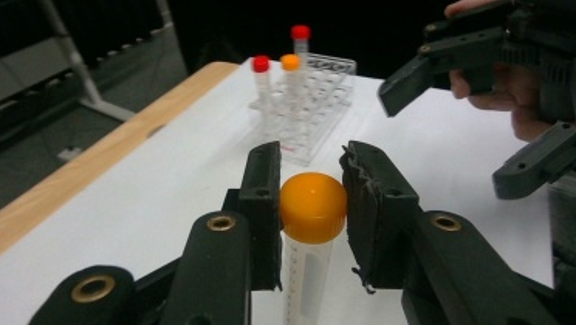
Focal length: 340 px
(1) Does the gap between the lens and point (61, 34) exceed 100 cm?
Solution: Yes
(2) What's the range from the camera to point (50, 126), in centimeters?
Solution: Around 163.9 cm
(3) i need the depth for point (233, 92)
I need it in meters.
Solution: Around 0.574 m
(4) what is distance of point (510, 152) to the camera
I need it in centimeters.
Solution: Around 42.0 cm
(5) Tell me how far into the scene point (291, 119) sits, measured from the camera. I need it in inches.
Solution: Around 15.6 in
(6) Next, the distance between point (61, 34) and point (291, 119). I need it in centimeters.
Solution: Around 155.4 cm
